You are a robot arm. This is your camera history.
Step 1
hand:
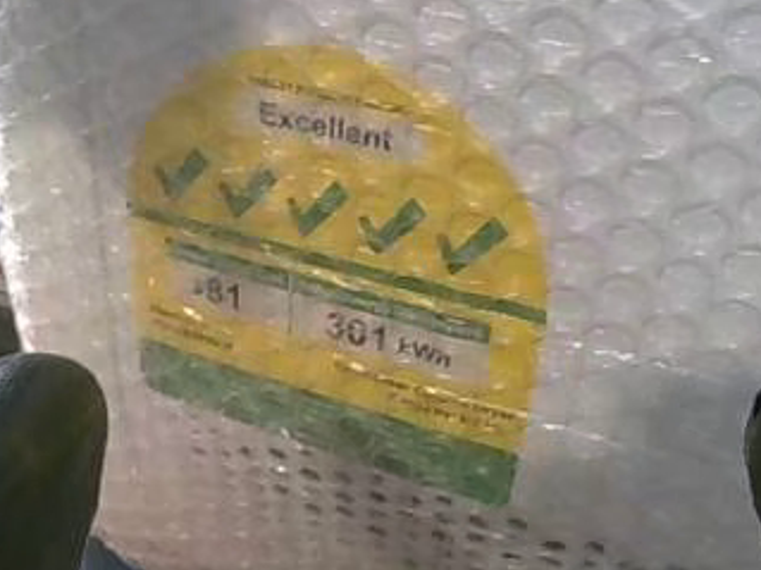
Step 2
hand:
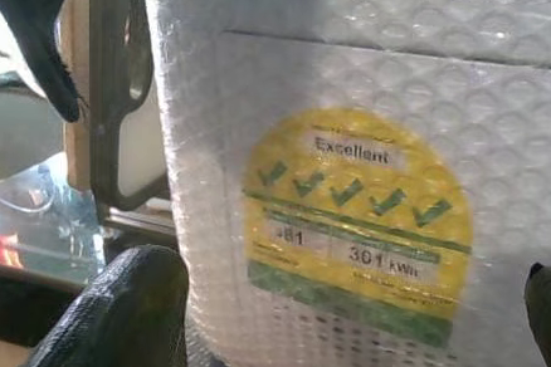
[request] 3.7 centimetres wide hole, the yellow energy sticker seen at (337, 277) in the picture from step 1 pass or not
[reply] no
